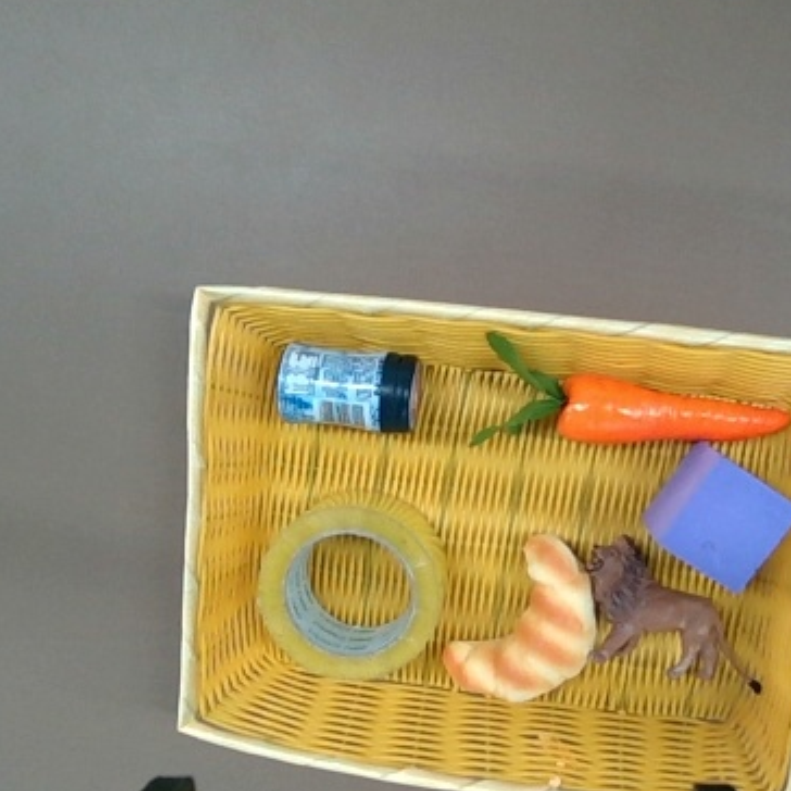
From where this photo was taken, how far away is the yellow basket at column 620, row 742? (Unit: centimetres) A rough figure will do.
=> About 55 cm.
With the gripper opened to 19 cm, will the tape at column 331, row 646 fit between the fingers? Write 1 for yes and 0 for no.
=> 1
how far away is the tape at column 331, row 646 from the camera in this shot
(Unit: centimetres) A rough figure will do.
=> 52 cm, roughly.
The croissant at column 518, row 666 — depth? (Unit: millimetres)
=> It's about 532 mm away.
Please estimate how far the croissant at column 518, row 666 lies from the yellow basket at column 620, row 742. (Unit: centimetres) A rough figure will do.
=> Best guess: 9 cm.
